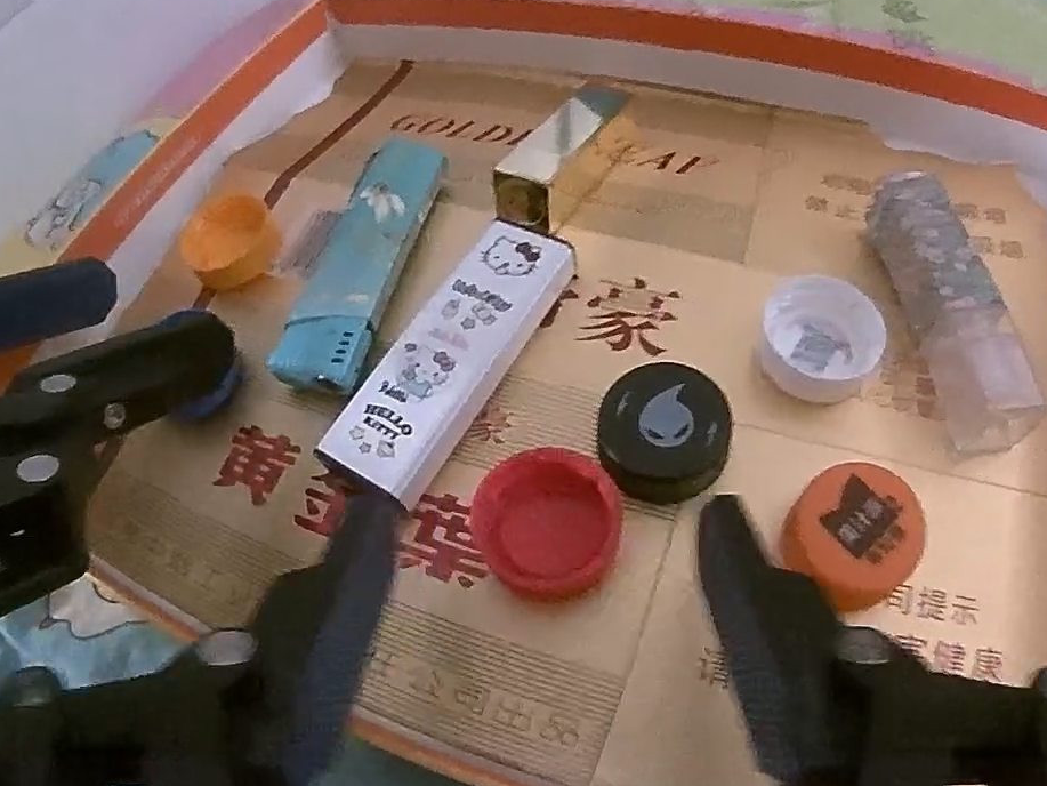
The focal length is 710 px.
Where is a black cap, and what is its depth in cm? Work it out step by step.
Location: (662, 423)
Endpoints: (665, 362), (665, 503)
Size in pixels = 503 - 362 = 141 px
Actual size ≈ 3.0 cm
Distance = focal length · actual size / size in pixels = 710 · 3.0 / 141 = 15.1 cm
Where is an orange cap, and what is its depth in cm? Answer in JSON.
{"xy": [852, 531], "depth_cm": 12.6}
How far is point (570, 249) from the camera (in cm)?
17.6
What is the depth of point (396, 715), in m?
0.123
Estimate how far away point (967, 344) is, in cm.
14.5
